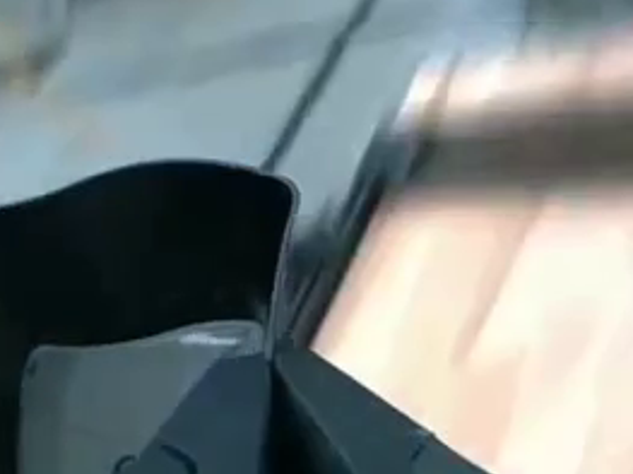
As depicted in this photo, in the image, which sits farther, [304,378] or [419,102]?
[419,102]

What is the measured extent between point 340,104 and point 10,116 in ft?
6.92

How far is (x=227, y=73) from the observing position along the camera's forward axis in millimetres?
3003

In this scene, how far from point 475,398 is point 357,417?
440 millimetres

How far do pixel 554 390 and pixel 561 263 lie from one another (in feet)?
0.33

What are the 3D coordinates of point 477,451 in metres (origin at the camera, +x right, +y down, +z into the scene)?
(0.092, 0.125, 0.478)

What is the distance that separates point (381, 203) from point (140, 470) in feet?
2.02

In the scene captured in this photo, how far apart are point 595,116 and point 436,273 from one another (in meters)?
0.17

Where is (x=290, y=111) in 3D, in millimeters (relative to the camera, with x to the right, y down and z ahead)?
(-95, -411, 2581)

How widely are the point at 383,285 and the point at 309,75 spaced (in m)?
2.16

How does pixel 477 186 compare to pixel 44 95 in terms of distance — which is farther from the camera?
pixel 44 95

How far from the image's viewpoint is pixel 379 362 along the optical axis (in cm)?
55.7

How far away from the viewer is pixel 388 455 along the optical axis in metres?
0.07

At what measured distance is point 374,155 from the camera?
0.70 m

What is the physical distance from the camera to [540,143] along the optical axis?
2.046 feet

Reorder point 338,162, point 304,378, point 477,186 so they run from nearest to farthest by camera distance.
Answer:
point 304,378 < point 477,186 < point 338,162

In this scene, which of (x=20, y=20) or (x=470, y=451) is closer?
(x=470, y=451)

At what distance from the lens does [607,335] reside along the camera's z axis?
497 mm

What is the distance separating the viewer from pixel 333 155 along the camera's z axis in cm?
229.7

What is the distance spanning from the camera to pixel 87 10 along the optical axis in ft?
14.59

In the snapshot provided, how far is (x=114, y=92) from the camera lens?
339.2cm

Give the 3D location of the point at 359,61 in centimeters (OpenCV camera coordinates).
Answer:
(13.1, -57.4, 260.0)

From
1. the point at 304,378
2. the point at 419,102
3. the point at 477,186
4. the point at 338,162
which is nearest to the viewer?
the point at 304,378
